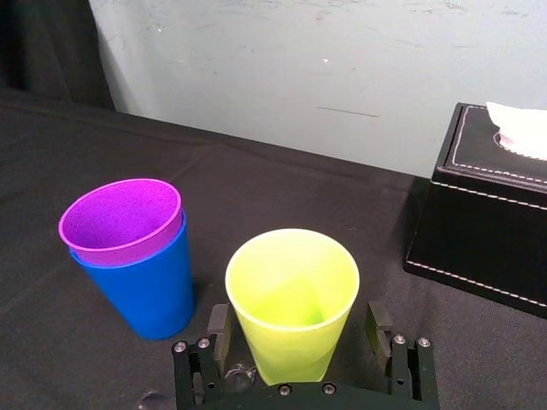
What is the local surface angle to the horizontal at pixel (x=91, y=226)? About 79°.
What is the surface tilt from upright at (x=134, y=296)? About 8°.
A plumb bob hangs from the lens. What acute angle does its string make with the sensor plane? About 37°.
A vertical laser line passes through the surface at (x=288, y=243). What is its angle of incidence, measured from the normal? About 78°.
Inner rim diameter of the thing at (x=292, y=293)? About 2.3 inches.
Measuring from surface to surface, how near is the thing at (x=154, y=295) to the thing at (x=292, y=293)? About 1.4 inches.
